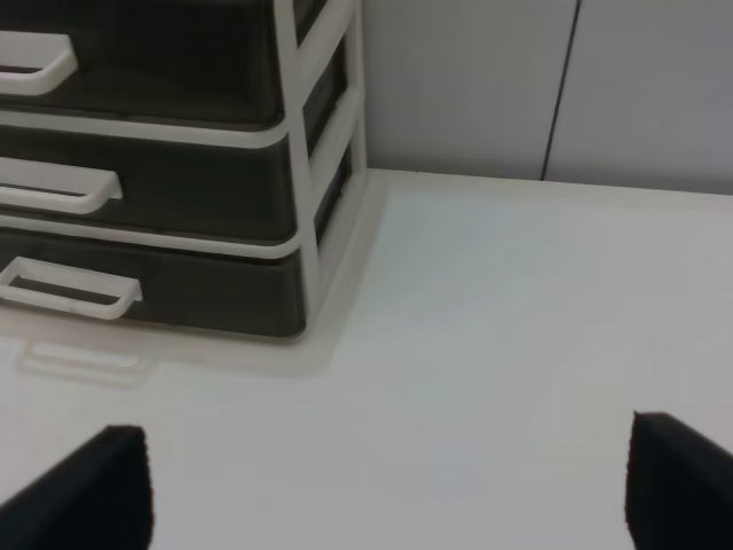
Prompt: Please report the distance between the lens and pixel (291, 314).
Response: Approx. 512 millimeters

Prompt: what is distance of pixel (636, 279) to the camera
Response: Approx. 580 millimeters

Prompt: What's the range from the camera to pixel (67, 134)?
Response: Approx. 435 millimeters

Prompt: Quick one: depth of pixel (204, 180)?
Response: Approx. 441 millimeters

